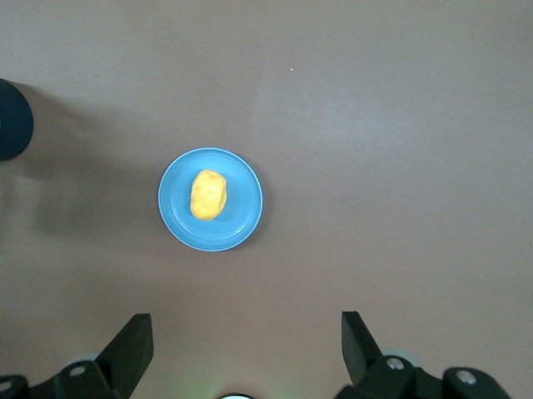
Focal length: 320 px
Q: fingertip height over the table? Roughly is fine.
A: 46 centimetres
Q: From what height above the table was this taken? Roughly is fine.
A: 62 centimetres
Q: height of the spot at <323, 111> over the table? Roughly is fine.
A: 0 centimetres
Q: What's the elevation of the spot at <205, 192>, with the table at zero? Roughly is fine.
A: 6 centimetres
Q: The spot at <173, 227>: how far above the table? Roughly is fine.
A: 2 centimetres
